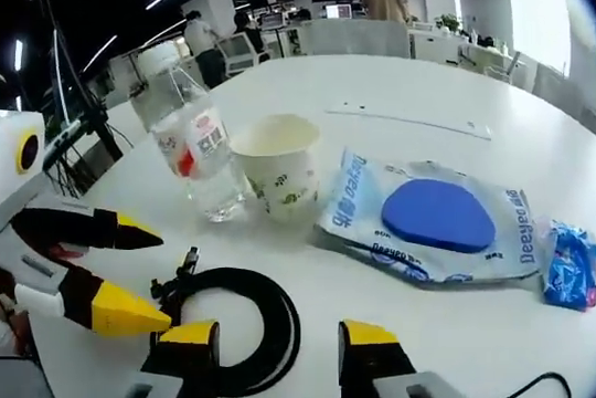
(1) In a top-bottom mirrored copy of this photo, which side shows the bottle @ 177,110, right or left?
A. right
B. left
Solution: B.
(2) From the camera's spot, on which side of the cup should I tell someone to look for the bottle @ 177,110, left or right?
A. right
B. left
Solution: B.
